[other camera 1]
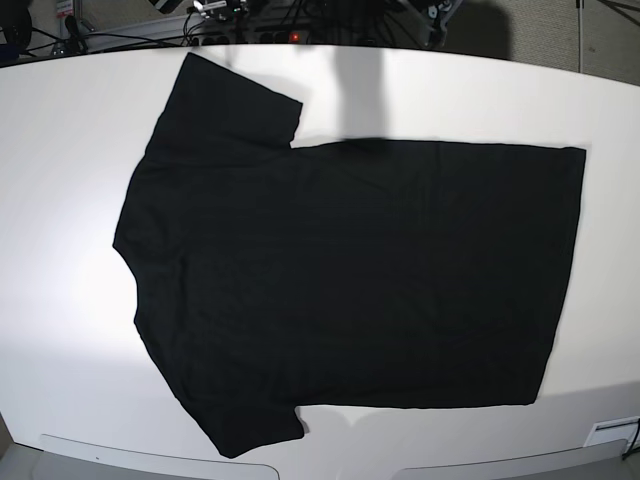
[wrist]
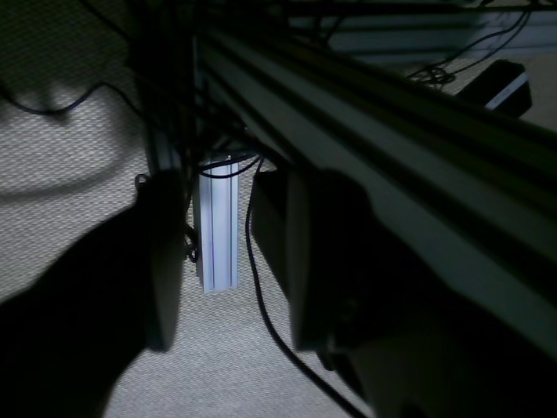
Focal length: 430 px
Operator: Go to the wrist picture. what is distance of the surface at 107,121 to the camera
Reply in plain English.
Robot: The camera is separated from the surface at 107,121 by 61.0 cm.
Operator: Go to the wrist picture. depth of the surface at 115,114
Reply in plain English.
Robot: From where the picture was taken, the surface at 115,114 is about 61.0 cm away.
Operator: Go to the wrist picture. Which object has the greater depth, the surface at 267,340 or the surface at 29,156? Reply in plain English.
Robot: From the camera's viewpoint, the farther of the surface at 267,340 and the surface at 29,156 is the surface at 267,340.
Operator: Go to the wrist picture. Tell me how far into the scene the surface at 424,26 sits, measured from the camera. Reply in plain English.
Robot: The depth of the surface at 424,26 is 64.2 cm.
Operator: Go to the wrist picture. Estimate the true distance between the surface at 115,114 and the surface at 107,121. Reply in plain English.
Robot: The surface at 115,114 and the surface at 107,121 are 1.5 cm apart.
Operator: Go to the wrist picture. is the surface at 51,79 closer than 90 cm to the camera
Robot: Yes.
